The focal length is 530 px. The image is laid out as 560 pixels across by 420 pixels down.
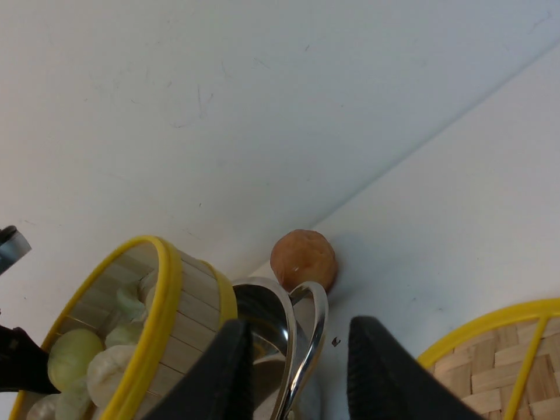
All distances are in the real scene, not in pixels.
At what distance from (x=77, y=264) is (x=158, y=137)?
0.219m

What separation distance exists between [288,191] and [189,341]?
324 mm

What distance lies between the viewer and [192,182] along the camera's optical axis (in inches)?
24.67

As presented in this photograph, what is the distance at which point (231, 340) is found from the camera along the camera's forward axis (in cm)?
10.2

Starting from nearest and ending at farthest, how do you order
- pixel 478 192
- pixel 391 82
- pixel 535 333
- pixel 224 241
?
pixel 535 333, pixel 478 192, pixel 391 82, pixel 224 241

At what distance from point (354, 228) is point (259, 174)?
13.0 centimetres

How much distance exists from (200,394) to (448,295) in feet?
1.172

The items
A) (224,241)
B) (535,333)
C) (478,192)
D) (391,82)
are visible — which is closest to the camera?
(535,333)

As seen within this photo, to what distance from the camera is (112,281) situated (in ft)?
1.532

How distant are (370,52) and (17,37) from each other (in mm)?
356

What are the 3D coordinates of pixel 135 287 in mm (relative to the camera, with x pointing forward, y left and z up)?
(462, 126, -68)

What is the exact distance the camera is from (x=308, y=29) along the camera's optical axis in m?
0.532

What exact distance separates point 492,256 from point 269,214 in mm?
305

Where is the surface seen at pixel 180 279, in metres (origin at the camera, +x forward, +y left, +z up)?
(0.360, 0.068, -0.047)

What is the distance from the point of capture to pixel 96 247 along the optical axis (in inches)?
26.61

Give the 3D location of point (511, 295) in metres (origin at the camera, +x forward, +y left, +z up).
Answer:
(0.365, -0.159, -0.059)

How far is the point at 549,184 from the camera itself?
1.351 ft

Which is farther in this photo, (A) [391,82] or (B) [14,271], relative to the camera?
(B) [14,271]

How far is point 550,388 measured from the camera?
27.0 cm

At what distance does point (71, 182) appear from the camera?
62.7 centimetres

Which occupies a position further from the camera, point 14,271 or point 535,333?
point 14,271

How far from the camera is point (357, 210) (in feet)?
1.971
